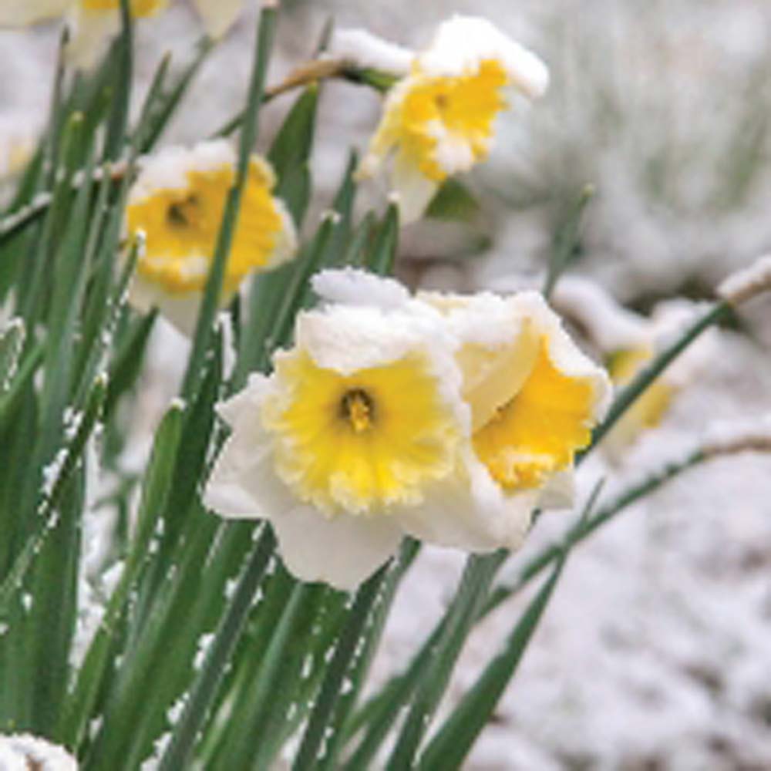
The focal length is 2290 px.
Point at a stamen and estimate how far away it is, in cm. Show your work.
Location: (358, 409)
Opposite edges: (351, 388), (363, 430)
Span in the image = √((363 − 351)² + (430 − 388)²) = 44 px
Physical span ≈ 1.5 cm
Depth = focal length × physical span / span in the image = 2290 × 1.5 / 44 = 78.1 cm
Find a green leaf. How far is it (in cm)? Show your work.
Location: (127, 578)
Opposite edges: (69, 745), (180, 405)
Span in the image = √((180 − 69)² + (745 − 405)²) = 358 px
Physical span ≈ 15.1 cm
Depth = focal length × physical span / span in the image = 2290 × 15.1 / 358 = 96.6 cm
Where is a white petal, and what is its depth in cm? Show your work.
Location: (247, 461)
Opposite edges: (248, 518), (250, 378)
Span in the image = √((250 − 248)² + (518 − 378)²) = 140 px
Physical span ≈ 4.9 cm
Depth = focal length × physical span / span in the image = 2290 × 4.9 / 140 = 80.2 cm
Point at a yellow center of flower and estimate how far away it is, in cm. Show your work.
Location: (361, 432)
Opposite edges: (265, 423), (456, 442)
Span in the image = √((456 − 265)² + (442 − 423)²) = 192 px
Physical span ≈ 6.6 cm
Depth = focal length × physical span / span in the image = 2290 × 6.6 / 192 = 78.7 cm
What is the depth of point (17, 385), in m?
1.027
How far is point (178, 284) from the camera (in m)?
1.201
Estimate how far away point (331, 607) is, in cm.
109.6
